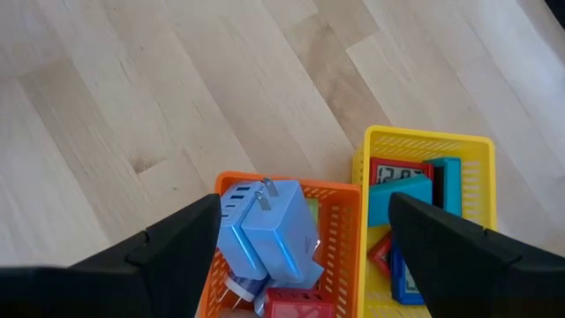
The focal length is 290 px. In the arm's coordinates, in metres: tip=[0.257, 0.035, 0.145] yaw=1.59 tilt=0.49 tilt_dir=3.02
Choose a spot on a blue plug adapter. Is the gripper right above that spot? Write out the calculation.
Blue plug adapter: at (264, 235)
Going straight down, the gripper lands at: (288, 202)
Offset right in the image ≈ -0.015 m
Offset up in the image ≈ -0.020 m
Image right, in the arm's axes = (cos(yaw), sin(yaw)) = (cos(1.59), sin(1.59)) = (-0.019, 1.000)
Image up, in the arm's axes = (-sin(yaw), cos(yaw)) = (-1.000, -0.019)
Move = offset right * image right + offset up * image up = -0.015 * (-0.019, 1.000) + (-0.020) * (-1.000, -0.019) = (0.020, -0.015) m
New position = tip + move = (0.257, 0.035) + (0.020, -0.015) = (0.277, 0.020) m
Length of the move = sqrt(0.020^2 + (-0.015)^2) = 0.025 m
Lined up (within 0.02 m)? 0.025 >= 0.02, so no
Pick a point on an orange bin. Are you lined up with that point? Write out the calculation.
Orange bin: at (328, 186)
Going straight down, the gripper lands at: (288, 202)
Offset right in the image ≈ 0.033 m
Offset up in the image ≈ 0.011 m
Image right, in the arm's axes = (cos(yaw), sin(yaw)) = (cos(1.59), sin(1.59)) = (-0.019, 1.000)
Image up, in the arm's axes = (-sin(yaw), cos(yaw)) = (-1.000, -0.019)
Move = offset right * image right + offset up * image up = 0.033 * (-0.019, 1.000) + 0.011 * (-1.000, -0.019) = (-0.012, 0.033) m
New position = tip + move = (0.257, 0.035) + (-0.012, 0.033) = (0.245, 0.068) m
Length of the move = sqrt((-0.012)^2 + 0.033^2) = 0.035 m
Lined up (within 0.02 m)? 0.035 >= 0.02, so no
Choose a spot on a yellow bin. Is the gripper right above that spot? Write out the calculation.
Yellow bin: at (424, 137)
Going straight down, the gripper lands at: (288, 202)
Offset right in the image ≈ 0.113 m
Offset up in the image ≈ 0.052 m
Image right, in the arm's axes = (cos(yaw), sin(yaw)) = (cos(1.59), sin(1.59)) = (-0.019, 1.000)
Image up, in the arm's axes = (-sin(yaw), cos(yaw)) = (-1.000, -0.019)
Move = offset right * image right + offset up * image up = 0.113 * (-0.019, 1.000) + 0.052 * (-1.000, -0.019) = (-0.054, 0.112) m
New position = tip + move = (0.257, 0.035) + (-0.054, 0.112) = (0.203, 0.147) m
Length of the move = sqrt((-0.054)^2 + 0.112^2) = 0.124 m
Lined up (within 0.02 m)? 0.124 >= 0.02, so no
